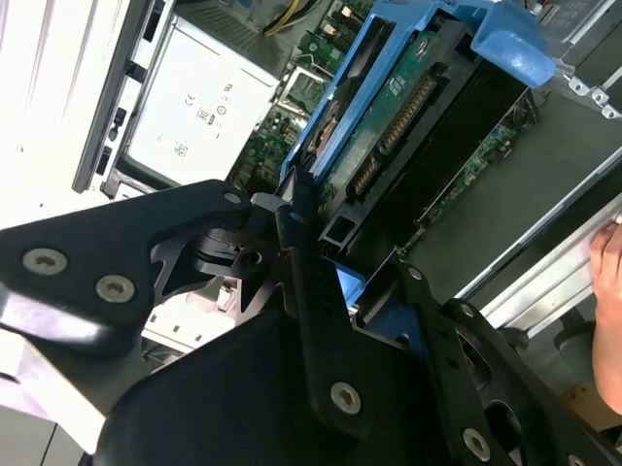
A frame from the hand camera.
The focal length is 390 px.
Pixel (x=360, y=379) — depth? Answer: Roughly 7.0 cm.
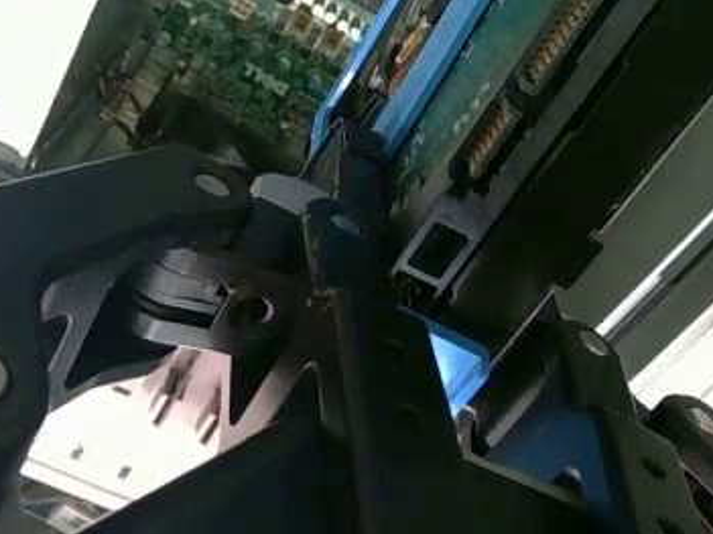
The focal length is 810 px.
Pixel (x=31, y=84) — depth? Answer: Roughly 29.8 cm.
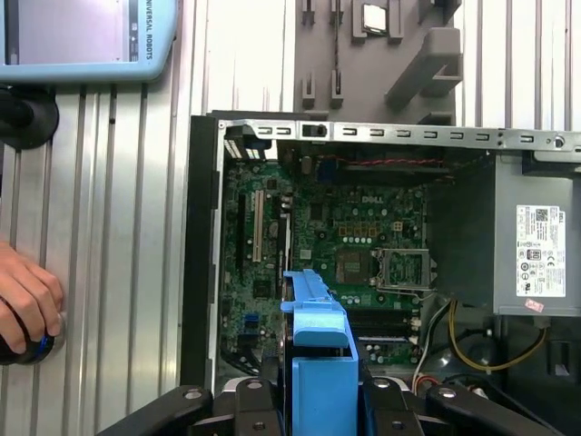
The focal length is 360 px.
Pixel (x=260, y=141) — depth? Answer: Roughly 30.1 cm.
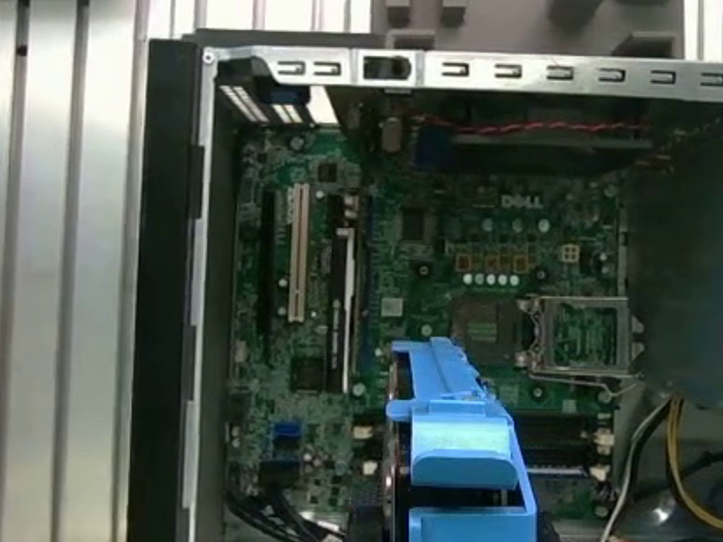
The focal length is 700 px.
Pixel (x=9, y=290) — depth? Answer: Roughly 47.6 cm.
